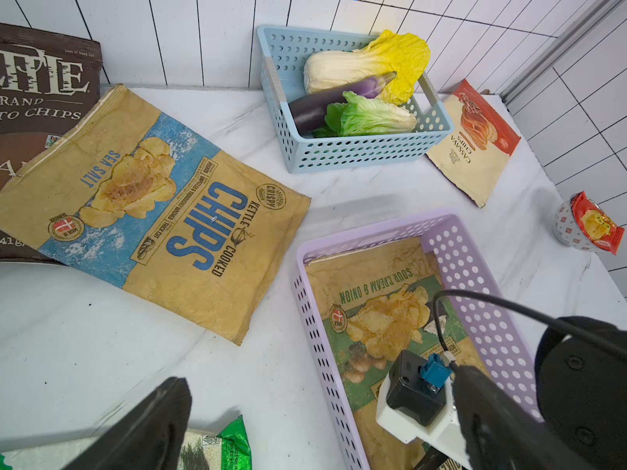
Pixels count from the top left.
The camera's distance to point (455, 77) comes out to 24 inches.
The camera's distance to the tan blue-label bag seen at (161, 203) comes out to 12 inches.
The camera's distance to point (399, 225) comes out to 13 inches.
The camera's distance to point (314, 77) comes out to 17 inches.
